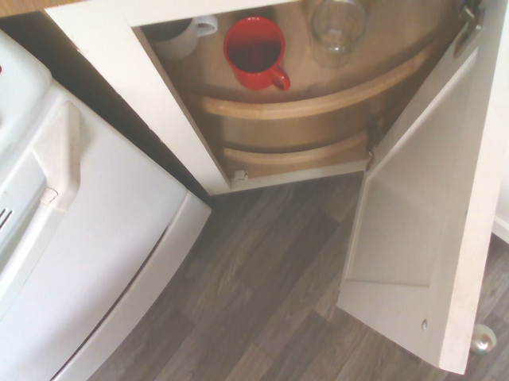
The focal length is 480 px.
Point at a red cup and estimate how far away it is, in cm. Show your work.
Position in the image: (253, 47)
Endpoints: (250, 17), (259, 89)
Size in pixels = sqrt((259 - 250)**2 + (89 - 17)**2) = 73 px
Actual size ~ 10.6 cm
Depth = focal length * actual size / size in pixels = 480 * 10.6 / 73 = 69.7 cm
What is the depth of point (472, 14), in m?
0.46
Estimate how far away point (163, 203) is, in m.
0.80
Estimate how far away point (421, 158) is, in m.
0.57
